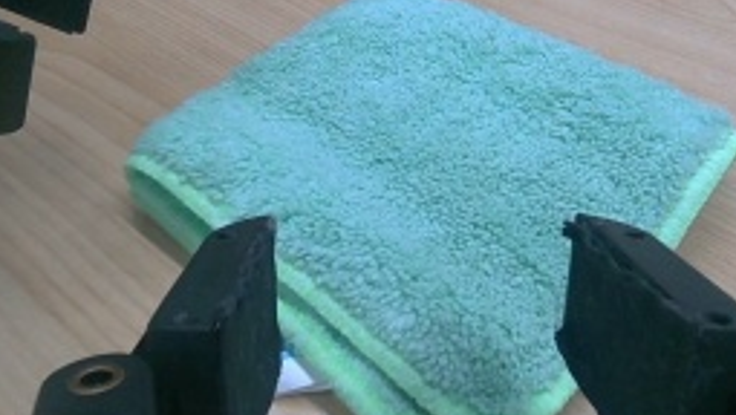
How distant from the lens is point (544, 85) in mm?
176

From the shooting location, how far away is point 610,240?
8.3cm

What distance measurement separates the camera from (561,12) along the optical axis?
0.24 m

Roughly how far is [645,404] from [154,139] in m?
0.14

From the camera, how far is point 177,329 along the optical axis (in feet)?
0.21

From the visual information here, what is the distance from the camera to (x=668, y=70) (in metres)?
0.21

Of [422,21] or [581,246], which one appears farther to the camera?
[422,21]

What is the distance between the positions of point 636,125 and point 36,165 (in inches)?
7.37

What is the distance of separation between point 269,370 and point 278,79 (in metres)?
0.12

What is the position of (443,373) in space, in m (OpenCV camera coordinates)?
(0.015, 0.034, 0.127)

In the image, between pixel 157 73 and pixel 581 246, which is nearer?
pixel 581 246

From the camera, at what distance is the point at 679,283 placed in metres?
0.07

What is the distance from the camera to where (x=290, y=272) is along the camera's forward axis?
0.14m

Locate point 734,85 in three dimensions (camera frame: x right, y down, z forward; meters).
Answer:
(0.119, -0.040, 0.203)

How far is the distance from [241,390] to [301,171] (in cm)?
9.5

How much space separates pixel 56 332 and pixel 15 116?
0.205 ft

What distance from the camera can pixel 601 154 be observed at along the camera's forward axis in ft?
0.53

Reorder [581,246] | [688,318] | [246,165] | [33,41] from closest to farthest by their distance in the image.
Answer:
[688,318], [581,246], [33,41], [246,165]

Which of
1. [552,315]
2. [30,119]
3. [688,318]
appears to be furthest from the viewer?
[30,119]

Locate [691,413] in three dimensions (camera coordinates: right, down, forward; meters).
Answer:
(0.035, 0.022, 0.066)

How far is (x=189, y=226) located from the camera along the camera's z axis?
16.6cm

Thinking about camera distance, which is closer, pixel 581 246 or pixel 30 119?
pixel 581 246

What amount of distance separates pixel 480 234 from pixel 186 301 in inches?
3.55
